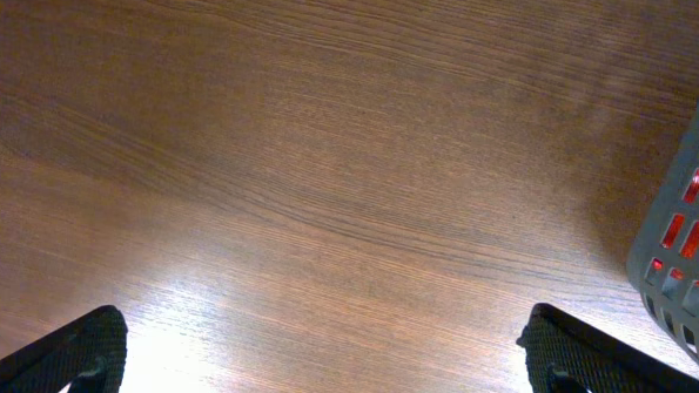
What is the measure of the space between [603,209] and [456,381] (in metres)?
0.211

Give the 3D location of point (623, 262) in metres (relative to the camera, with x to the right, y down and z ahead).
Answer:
(0.241, 0.058, 0.339)

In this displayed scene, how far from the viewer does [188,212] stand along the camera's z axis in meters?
0.380

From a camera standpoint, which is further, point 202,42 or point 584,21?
point 202,42

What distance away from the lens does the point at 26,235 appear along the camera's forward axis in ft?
1.343

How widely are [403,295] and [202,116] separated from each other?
258mm

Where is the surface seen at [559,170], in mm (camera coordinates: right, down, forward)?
(181, -22, 331)

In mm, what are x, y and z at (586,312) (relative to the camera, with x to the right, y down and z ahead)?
(216, 106, 350)

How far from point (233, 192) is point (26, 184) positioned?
23.6 cm

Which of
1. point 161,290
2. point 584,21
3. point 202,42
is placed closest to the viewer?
point 584,21

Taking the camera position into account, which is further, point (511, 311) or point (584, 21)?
point (511, 311)

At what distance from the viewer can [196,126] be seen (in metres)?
0.363

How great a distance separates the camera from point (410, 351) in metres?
0.378

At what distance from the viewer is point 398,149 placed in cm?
34.4

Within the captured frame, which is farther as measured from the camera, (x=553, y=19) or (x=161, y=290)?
(x=161, y=290)

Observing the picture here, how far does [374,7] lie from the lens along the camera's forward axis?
1.067ft

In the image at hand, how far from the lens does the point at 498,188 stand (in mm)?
340

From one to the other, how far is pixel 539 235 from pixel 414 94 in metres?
0.168

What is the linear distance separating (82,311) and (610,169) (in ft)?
1.806

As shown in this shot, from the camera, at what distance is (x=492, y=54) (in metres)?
0.321

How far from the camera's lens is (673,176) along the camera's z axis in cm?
30.9

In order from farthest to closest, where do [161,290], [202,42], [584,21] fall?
[161,290]
[202,42]
[584,21]

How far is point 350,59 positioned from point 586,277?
28.7 cm
